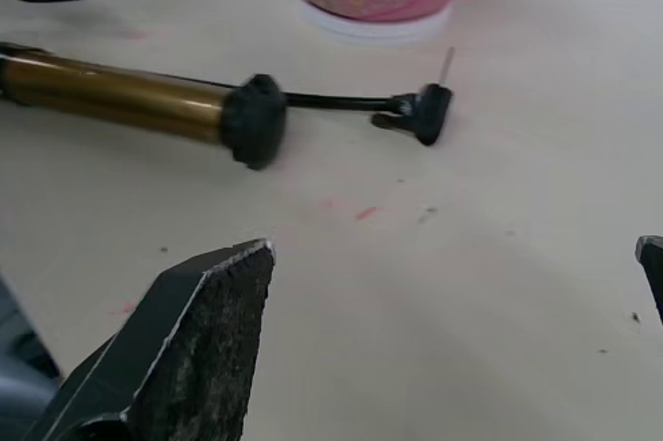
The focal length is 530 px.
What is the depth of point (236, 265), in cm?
8.1
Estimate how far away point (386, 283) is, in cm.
21.6
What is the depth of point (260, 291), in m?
0.092
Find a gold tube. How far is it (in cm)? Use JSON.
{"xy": [133, 98], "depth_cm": 25.5}
